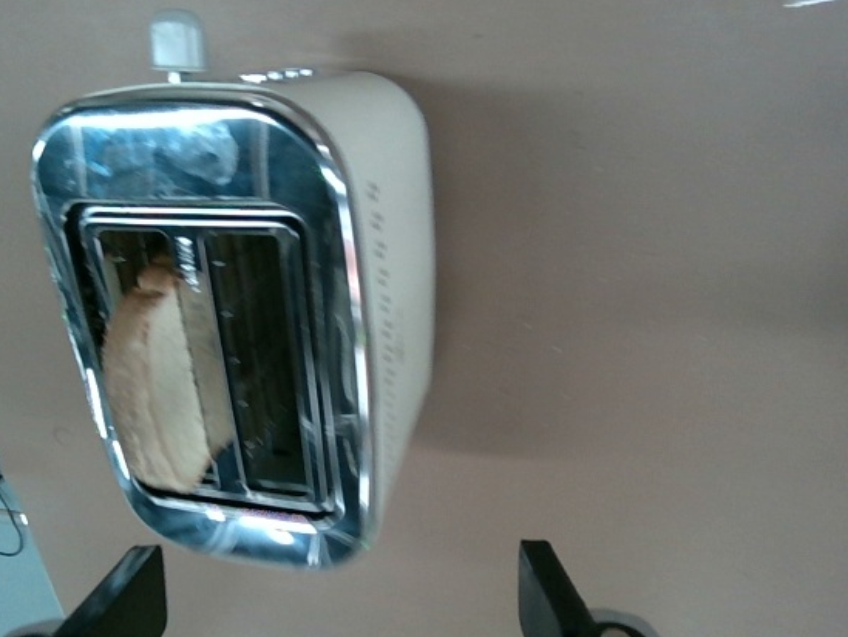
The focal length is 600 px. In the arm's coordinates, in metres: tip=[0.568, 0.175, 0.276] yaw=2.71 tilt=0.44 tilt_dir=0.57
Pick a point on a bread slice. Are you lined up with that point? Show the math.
Bread slice: pixel (164, 361)
Where the gripper would land: (470, 240)
Error right in the picture ≈ -0.105 m
Error up in the picture ≈ 0.006 m (measured parallel to the ground, though from here the point appears below the landing spot)
Picture right, in the arm's axes = (cos(yaw), sin(yaw)) = (cos(2.71), sin(2.71)) = (-0.908, 0.418)
Picture up, in the arm's axes = (-sin(yaw), cos(yaw)) = (-0.418, -0.908)
Move = error right · picture right + error up · picture up = -0.105 · (-0.908, 0.418) + 0.006 · (-0.418, -0.908) = (0.093, -0.049) m
Goal = tip + move = (0.568, 0.175) + (0.093, -0.049) = (0.661, 0.126) m
Distance to move = √(0.093² + (-0.049)²) = 0.105 m
Lined up (within 0.02 m)? 0.105 ≥ 0.02, so no
